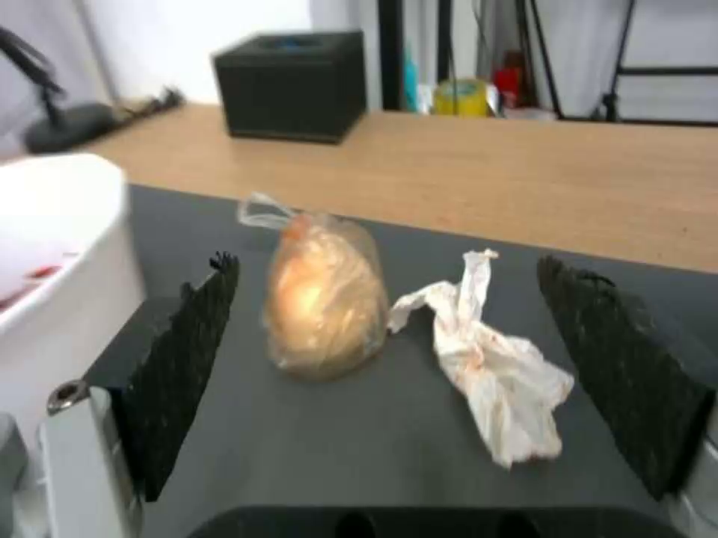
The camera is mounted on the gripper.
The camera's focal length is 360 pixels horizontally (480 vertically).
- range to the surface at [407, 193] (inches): 16.6
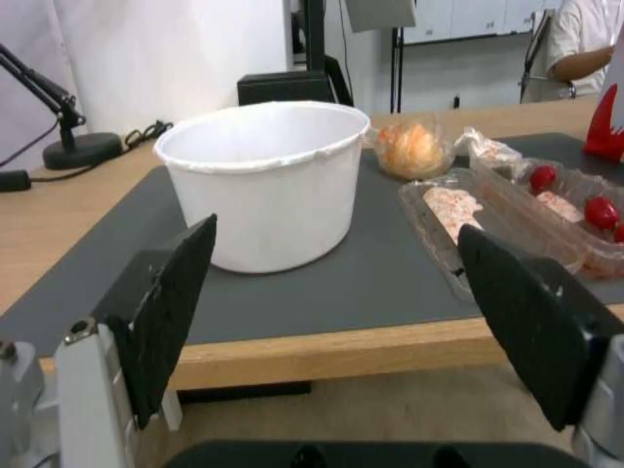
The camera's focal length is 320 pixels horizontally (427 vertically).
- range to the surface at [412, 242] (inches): 13.7
